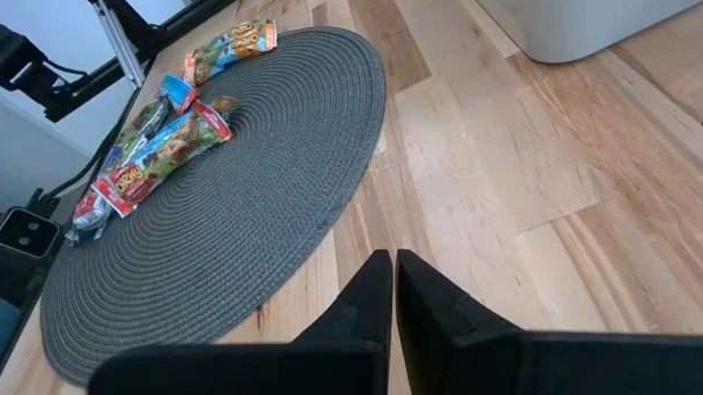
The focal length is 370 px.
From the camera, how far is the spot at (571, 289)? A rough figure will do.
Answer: Approximately 14 centimetres.
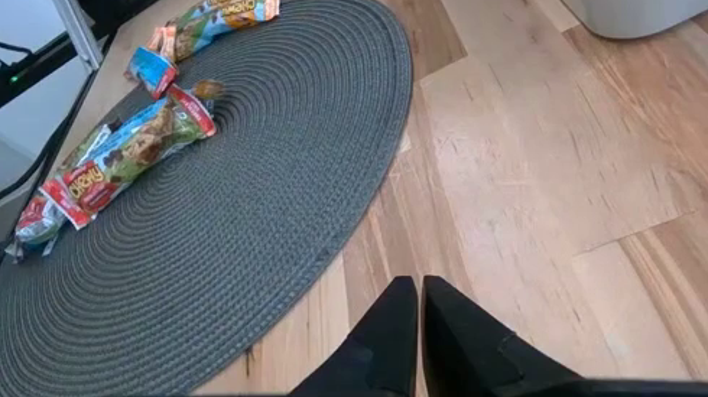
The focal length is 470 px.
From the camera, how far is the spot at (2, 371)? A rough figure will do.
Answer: Approximately 30 centimetres.
